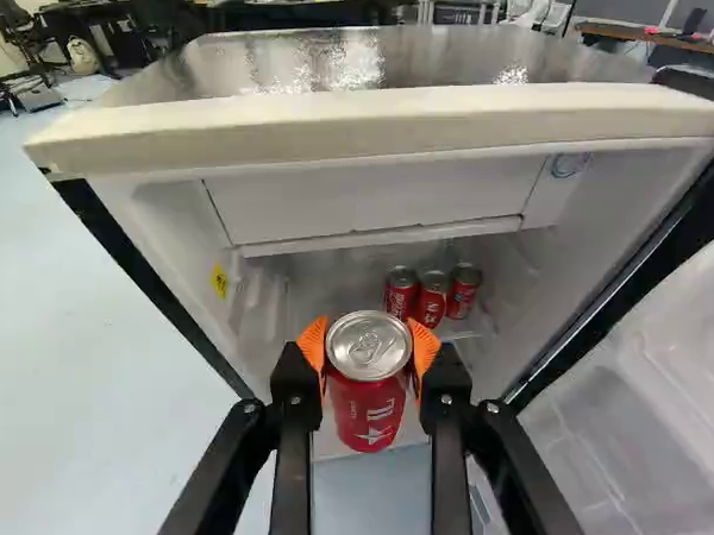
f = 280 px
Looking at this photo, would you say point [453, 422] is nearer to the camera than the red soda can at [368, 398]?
yes
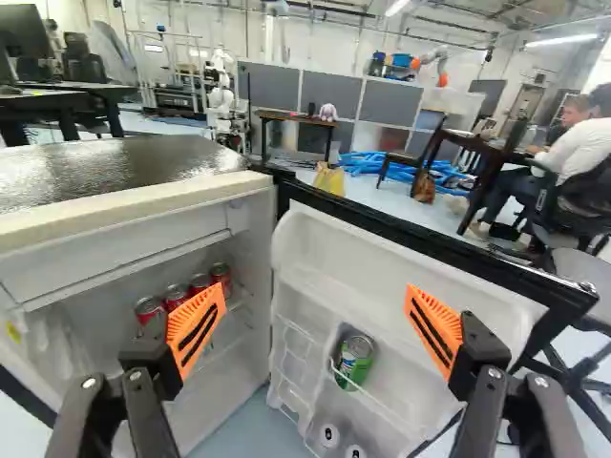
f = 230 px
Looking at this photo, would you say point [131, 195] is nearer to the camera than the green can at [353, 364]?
yes
